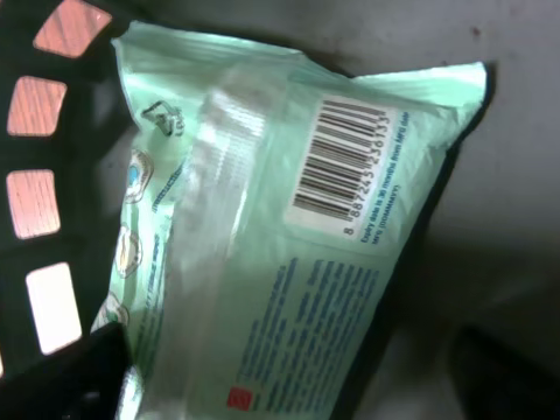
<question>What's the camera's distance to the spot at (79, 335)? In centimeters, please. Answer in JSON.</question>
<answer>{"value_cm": 12.3}</answer>
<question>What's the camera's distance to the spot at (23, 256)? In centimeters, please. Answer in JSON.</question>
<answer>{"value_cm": 11.0}</answer>
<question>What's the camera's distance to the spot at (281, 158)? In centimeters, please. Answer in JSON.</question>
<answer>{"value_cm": 7.8}</answer>
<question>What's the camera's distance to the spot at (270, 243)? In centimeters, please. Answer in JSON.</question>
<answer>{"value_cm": 8.1}</answer>
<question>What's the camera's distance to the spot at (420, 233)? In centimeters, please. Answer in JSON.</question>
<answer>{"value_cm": 9.5}</answer>
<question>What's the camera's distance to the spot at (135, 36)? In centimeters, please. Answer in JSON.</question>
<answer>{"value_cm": 9.2}</answer>
